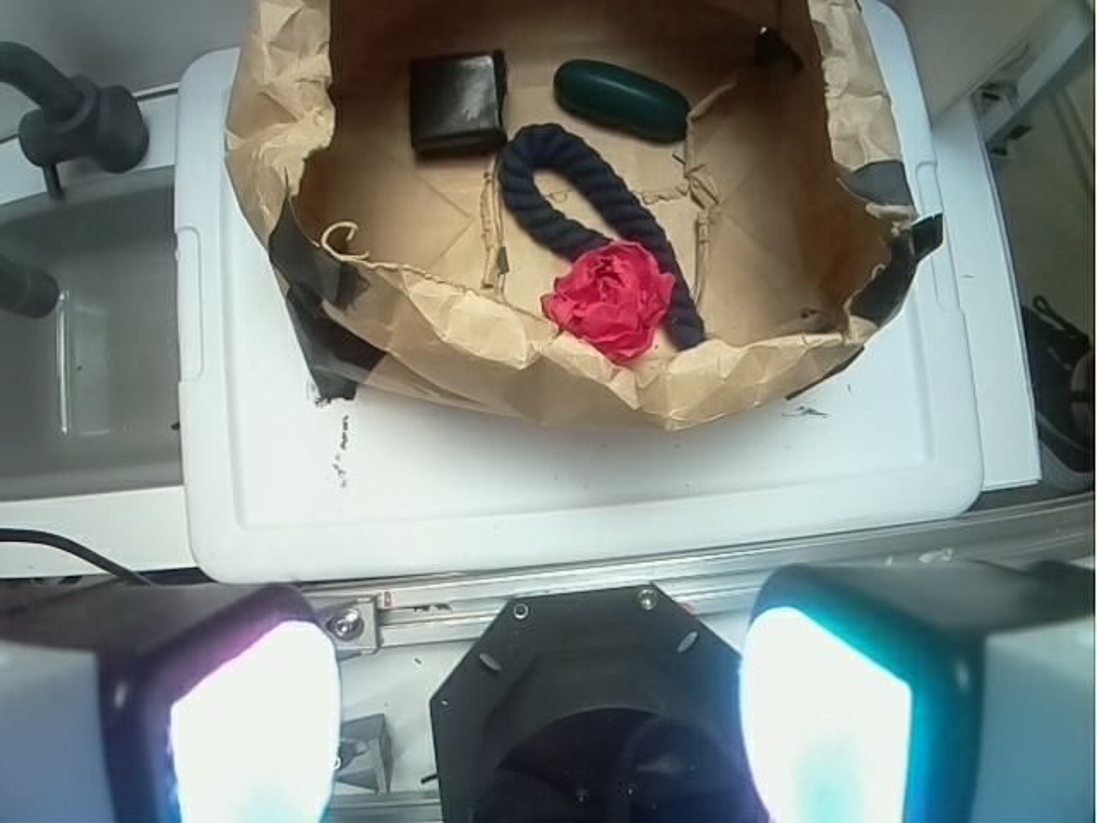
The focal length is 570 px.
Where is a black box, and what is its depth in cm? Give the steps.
Pixel: (458, 102)
Edges: (456, 56), (458, 157)
Apparent size = √((458 - 456)² + (157 - 56)²) = 101 px
Physical size ≈ 4.8 cm
Distance = focal length · physical size / apparent size = 570 · 4.8 / 101 = 27.1 cm
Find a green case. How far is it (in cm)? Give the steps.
Pixel: (619, 98)
Edges: (555, 77), (686, 121)
Apparent size = √((686 - 555)² + (121 - 77)²) = 138 px
Physical size ≈ 7.0 cm
Distance = focal length · physical size / apparent size = 570 · 7.0 / 138 = 28.9 cm
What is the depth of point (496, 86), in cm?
26.9
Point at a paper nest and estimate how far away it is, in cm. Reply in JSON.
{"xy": [431, 326], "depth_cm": 17.0}
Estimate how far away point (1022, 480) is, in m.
0.27
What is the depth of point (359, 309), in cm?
17.5
